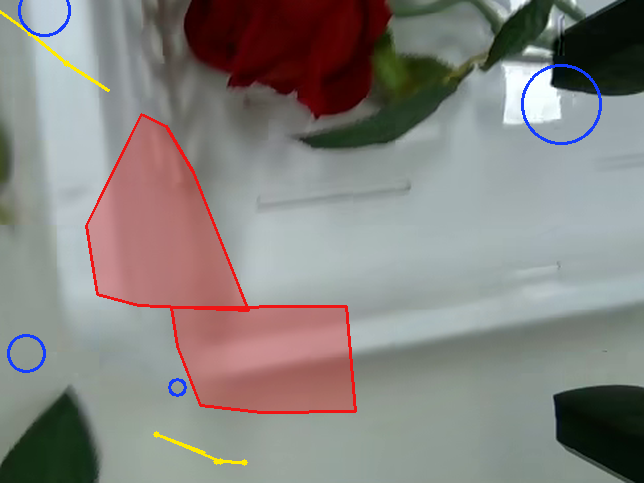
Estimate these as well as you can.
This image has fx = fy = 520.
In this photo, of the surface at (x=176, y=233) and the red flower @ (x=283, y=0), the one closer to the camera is the red flower @ (x=283, y=0).
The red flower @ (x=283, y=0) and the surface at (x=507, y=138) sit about 0.145 m from each other.
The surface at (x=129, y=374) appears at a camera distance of 0.235 m.
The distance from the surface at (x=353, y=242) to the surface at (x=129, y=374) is 0.121 m.
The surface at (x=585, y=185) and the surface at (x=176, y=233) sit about 0.212 m from each other.
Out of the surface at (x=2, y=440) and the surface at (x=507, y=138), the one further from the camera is the surface at (x=507, y=138).
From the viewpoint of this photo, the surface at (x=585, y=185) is 0.278 m away.
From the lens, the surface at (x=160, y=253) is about 0.239 m away.
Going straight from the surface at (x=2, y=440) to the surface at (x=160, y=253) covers 0.107 m.
